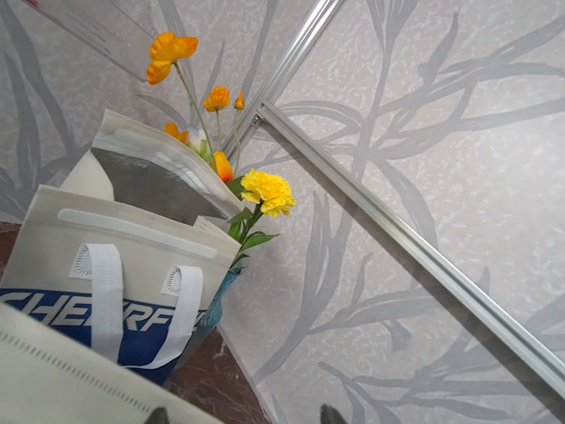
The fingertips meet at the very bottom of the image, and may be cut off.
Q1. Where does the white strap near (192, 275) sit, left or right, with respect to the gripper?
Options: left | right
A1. left

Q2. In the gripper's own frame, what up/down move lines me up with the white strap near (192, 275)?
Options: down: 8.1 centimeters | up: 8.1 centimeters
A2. down: 8.1 centimeters

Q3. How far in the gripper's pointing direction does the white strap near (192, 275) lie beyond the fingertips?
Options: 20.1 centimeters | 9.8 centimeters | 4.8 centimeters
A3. 20.1 centimeters

